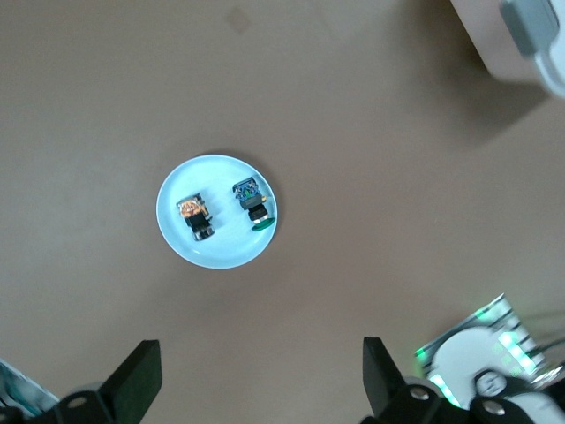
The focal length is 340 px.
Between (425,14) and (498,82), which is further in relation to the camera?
(498,82)

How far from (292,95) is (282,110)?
0.03 m

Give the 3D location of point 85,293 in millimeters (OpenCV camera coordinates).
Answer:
(-343, 133, 581)

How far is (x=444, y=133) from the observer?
1.737 feet

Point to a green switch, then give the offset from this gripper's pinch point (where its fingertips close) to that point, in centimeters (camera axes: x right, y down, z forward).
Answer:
[252,200], offset (-3.9, -8.4, 34.9)

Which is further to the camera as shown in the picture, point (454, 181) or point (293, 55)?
point (454, 181)

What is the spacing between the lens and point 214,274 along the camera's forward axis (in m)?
0.58

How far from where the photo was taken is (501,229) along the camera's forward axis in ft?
1.93

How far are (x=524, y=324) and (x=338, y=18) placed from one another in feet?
2.14

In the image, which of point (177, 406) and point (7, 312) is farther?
point (177, 406)

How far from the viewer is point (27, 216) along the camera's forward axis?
0.53 meters

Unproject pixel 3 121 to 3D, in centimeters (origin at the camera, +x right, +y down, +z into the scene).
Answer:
(-40.4, -13.5, 48.6)

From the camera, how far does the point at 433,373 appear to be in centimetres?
63.7

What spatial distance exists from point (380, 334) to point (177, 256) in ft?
1.31

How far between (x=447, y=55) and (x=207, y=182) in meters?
0.40

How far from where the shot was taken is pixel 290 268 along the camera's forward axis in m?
0.59

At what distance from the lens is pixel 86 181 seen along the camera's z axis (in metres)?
0.52

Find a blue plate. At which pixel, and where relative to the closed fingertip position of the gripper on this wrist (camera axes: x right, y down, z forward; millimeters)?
[177, 238], offset (-164, -25, 389)

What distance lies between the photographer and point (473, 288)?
625 mm
